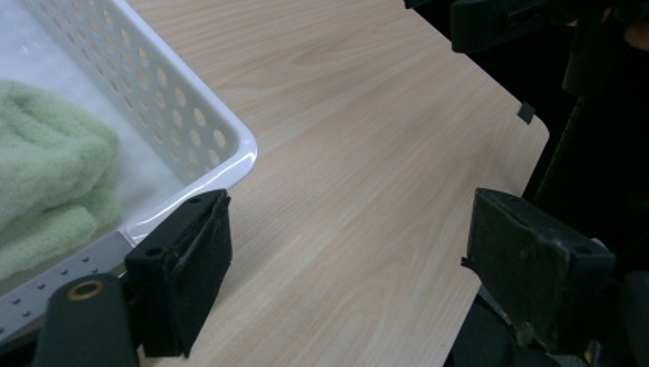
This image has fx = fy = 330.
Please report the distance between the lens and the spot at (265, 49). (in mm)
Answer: Approx. 313 mm.
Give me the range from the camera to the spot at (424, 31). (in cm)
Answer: Approx. 46.5 cm.
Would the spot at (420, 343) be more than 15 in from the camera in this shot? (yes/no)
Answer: No.
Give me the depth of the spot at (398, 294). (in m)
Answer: Approx. 0.231 m.
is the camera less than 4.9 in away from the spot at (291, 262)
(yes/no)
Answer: No.
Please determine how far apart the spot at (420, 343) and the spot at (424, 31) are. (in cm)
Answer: Approx. 41.1 cm.
